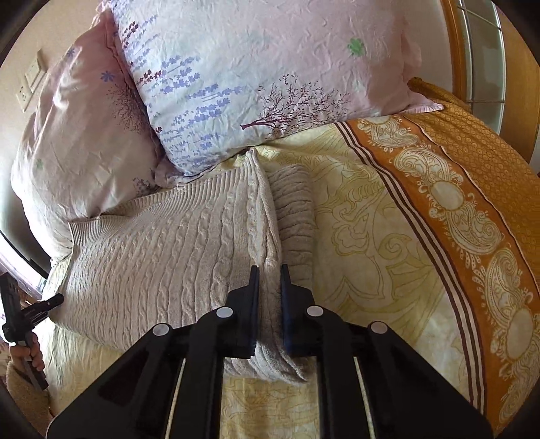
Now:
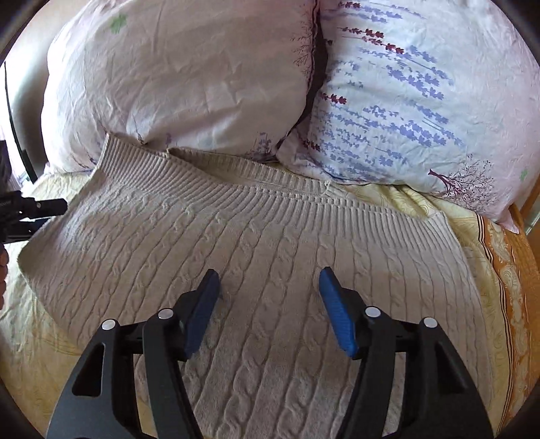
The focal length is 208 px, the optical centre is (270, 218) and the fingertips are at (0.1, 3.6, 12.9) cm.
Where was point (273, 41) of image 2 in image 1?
[106, 127]
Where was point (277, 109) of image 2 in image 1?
[131, 162]
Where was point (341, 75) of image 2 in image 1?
[149, 115]
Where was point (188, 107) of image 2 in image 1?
[93, 189]
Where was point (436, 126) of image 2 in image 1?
[213, 96]
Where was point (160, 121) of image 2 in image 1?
[87, 203]
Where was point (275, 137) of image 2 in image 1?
[143, 176]
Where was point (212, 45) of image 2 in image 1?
[82, 152]
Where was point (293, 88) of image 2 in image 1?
[132, 144]
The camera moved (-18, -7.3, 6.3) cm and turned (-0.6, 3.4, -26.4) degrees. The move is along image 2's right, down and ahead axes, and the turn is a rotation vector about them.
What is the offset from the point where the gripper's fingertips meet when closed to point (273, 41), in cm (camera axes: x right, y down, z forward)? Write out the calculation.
Same point in image 1: (106, 127)
Lens distortion: too large to triangulate
Depth: about 14.4 cm
Right of the camera: about 0.4 cm
Down from the camera: about -16.9 cm
Offset = (right, down, depth) - fingertips = (0.4, -16.9, 14.4) - (0.1, 3.6, 12.9) = (0.3, -20.5, 1.5) cm
Between the fingers? no
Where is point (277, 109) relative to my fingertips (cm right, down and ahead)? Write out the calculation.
Same point in image 1: (131, 162)
Lens distortion: too large to triangulate
Depth: about 19.5 cm
Right of the camera: about 0.8 cm
Down from the camera: about -11.3 cm
Offset = (right, down, depth) - fingertips = (0.8, -11.3, 19.5) - (0.1, 3.6, 12.9) = (0.7, -14.9, 6.6) cm
Between the fingers? no
